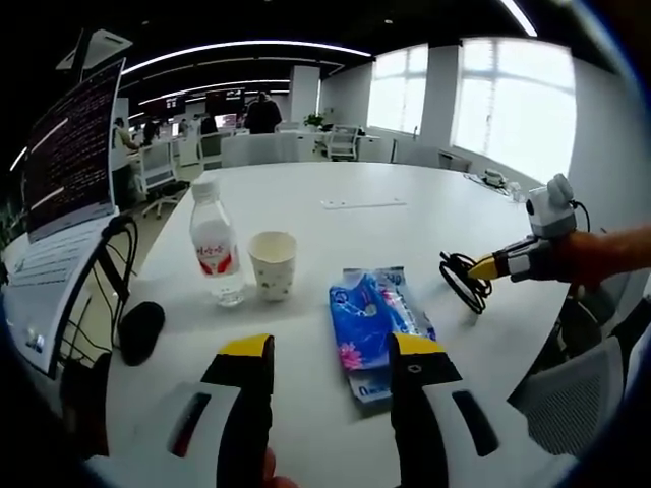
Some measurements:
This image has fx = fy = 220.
[request] With left and right reversed by mistake, which of the blue tissue pack or the paper cup would be picked as 'the one on the left'?
(A) the paper cup
(B) the blue tissue pack
[reply] (B)
[request] If this photo were mirrored horizontally, which would appear on the left, the blue tissue pack or the paper cup?
(A) the blue tissue pack
(B) the paper cup
[reply] (A)
